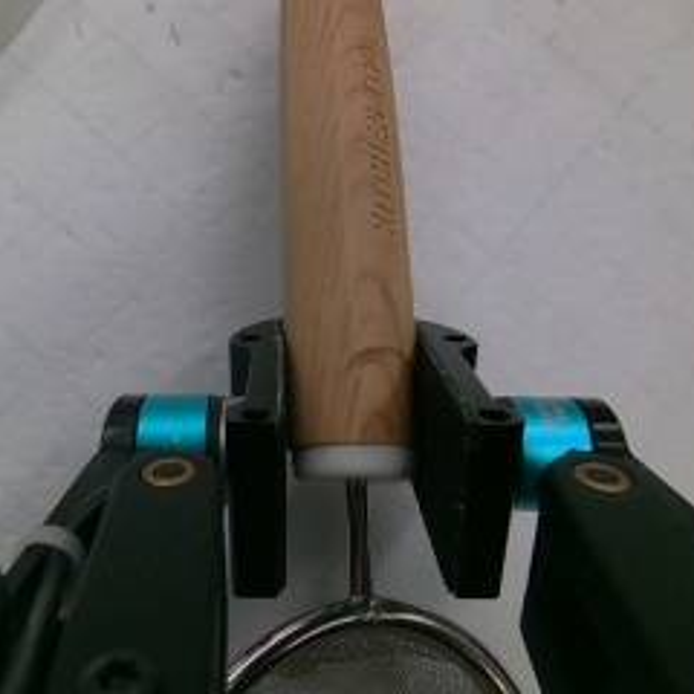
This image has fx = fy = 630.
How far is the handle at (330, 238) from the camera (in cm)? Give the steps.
Real size: about 1.7 cm
Edges: (286, 240), (407, 235)
Size in the image = sqrt((407 - 286)^2 + (240 - 235)^2) = 121 px
Distance = focal length * real size / size in the image = 630 * 1.7 / 121 = 8.9 cm
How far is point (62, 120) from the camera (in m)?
0.129
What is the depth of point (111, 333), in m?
0.118
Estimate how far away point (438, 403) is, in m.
0.078
